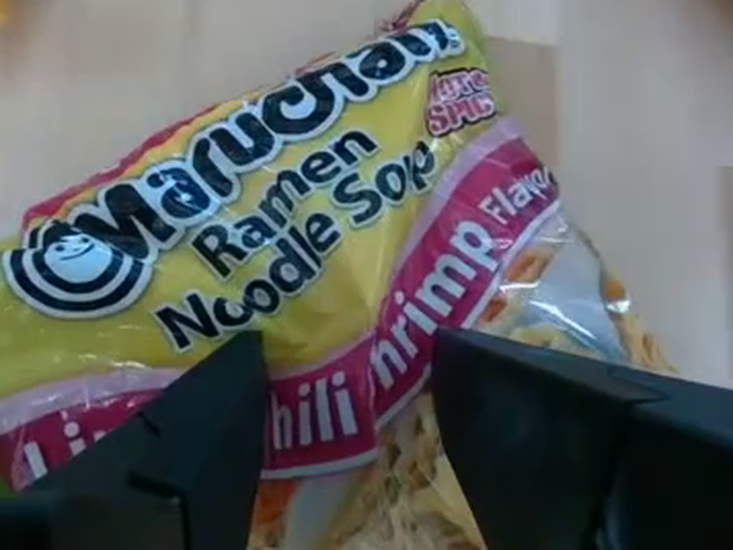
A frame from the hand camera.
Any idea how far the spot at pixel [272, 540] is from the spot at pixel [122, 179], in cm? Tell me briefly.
~6.2 cm
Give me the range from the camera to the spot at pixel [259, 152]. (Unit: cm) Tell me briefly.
Estimated at 10.9 cm.
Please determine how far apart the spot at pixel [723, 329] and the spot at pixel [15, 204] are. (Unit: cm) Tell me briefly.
Roughly 14.7 cm.
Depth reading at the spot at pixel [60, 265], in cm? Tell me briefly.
It's roughly 9.7 cm from the lens.
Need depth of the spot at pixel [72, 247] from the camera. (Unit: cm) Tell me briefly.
9.8 cm from the camera.
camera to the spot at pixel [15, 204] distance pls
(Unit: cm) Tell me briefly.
11.8 cm from the camera.
